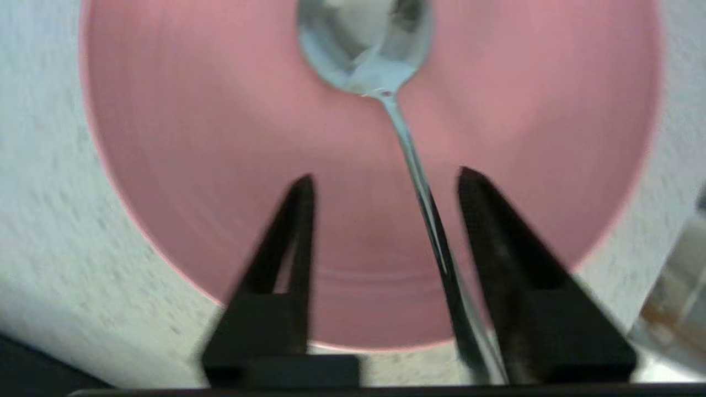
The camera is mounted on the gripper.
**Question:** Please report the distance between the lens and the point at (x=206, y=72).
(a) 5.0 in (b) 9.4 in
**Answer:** a

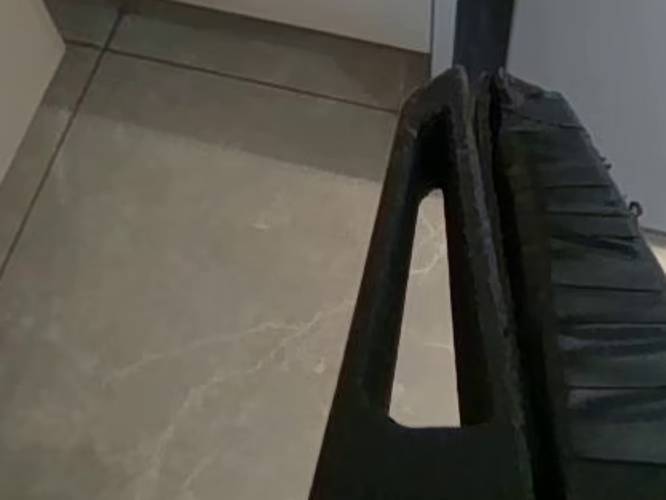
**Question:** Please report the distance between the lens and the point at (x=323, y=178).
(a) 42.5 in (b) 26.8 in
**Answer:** a

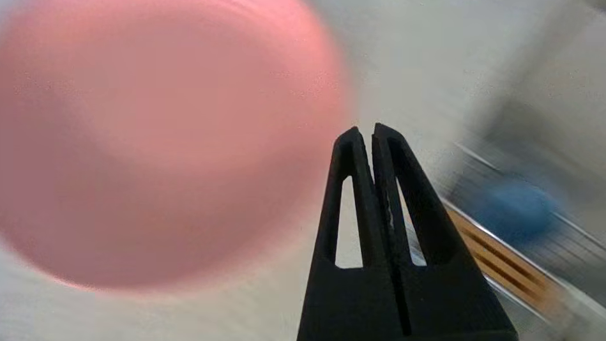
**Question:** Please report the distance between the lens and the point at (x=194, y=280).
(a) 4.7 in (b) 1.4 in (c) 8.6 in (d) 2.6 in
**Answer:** c

